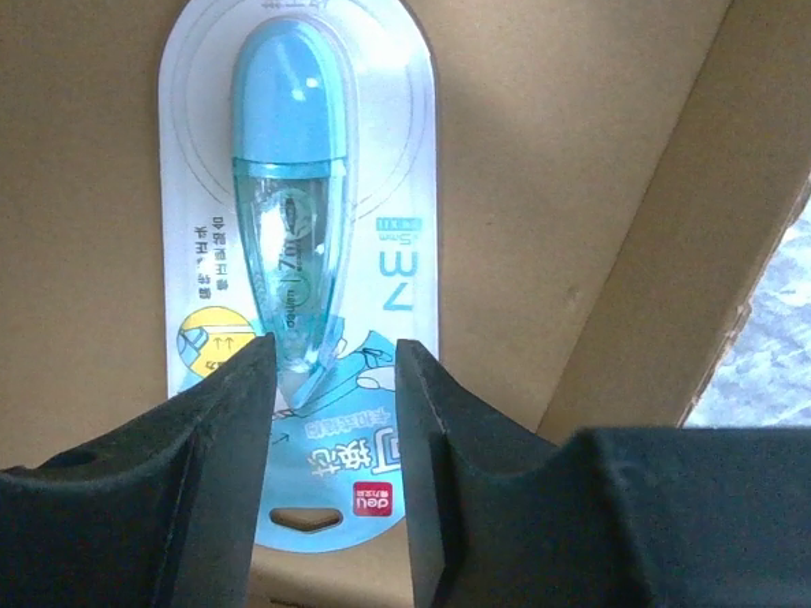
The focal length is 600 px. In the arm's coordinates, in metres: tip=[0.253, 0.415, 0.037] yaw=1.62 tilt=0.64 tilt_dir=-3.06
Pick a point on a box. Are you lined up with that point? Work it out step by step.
Box: pixel (648, 71)
Going straight down, the gripper lands at: (340, 330)
Error right in the picture ≈ 0.080 m
Error up in the picture ≈ 0.069 m
Picture right, in the arm's axes = (cos(yaw), sin(yaw)) = (cos(1.62), sin(1.62)) = (-0.049, 0.999)
Picture up, in the arm's axes = (-sin(yaw), cos(yaw)) = (-0.999, -0.049)
Move = error right × picture right + error up × picture up = 0.080 × (-0.049, 0.999) + 0.069 × (-0.999, -0.049) = (-0.073, 0.077) m
Goal = tip + move = (0.253, 0.415) + (-0.073, 0.077) = (0.180, 0.492) m
Distance to move = √((-0.073)² + 0.077²) = 0.106 m
Lined up (within 0.02 m)? 0.106 ≥ 0.02, so no
